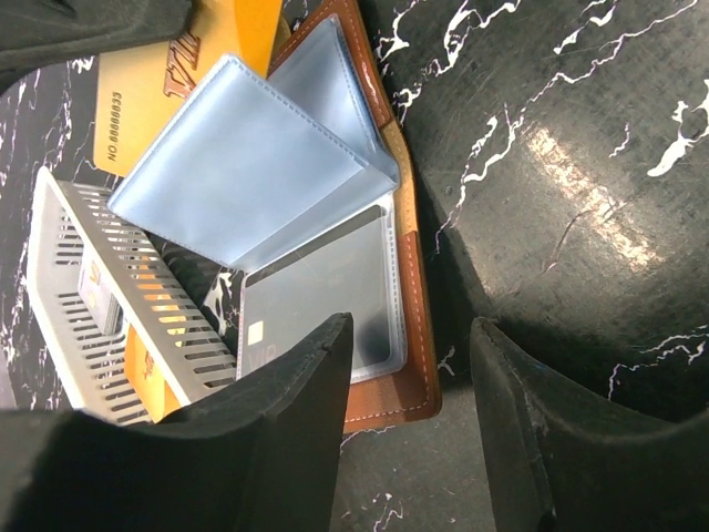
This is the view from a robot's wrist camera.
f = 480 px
Would the white basket at x=74, y=224 have to move leftward in the picture to reach its centre? Return JSON.

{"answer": "no"}

If air were blown at the orange-gold card at x=150, y=74 from the photo's middle outward, which way would the orange-gold card at x=150, y=74 be pushed, right or left? Return JSON.

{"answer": "left"}

Which direction, left or right, would the orange-gold card at x=150, y=74 travel in this view if relocated to the gripper's other side? Return JSON.

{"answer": "right"}

